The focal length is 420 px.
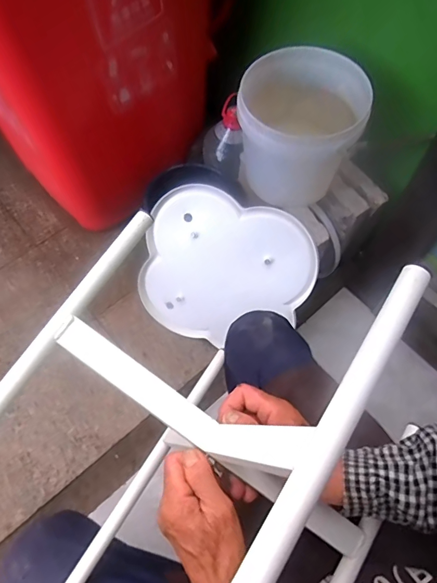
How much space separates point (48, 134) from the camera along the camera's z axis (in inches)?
33.55

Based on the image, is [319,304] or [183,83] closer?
[183,83]

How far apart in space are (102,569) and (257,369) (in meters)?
0.32

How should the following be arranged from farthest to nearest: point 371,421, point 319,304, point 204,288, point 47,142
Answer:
1. point 319,304
2. point 204,288
3. point 47,142
4. point 371,421

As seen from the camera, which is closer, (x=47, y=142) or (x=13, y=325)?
(x=47, y=142)

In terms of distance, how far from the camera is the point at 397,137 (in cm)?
86.4

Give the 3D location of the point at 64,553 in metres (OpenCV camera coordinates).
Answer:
(-0.199, 0.338, 0.538)

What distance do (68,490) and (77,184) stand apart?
72.3 cm

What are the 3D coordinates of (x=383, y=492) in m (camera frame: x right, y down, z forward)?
(0.146, 0.177, 0.367)

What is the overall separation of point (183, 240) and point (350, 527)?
66.5cm

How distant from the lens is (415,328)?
1024mm

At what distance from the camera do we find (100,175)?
3.330 feet

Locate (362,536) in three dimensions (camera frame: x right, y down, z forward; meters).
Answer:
(0.151, 0.257, 0.437)

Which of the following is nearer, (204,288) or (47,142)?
(47,142)

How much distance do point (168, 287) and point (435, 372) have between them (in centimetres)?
71.5

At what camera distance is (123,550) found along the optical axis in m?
0.60

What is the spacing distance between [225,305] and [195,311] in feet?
0.27

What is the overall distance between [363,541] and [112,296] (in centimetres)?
86.2

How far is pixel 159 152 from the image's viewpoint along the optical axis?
105.9cm

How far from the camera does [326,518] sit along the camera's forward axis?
43.3cm

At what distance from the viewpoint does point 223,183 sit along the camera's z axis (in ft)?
3.48

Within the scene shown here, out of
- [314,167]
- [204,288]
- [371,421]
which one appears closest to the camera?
[371,421]

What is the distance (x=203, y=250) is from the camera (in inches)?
37.48
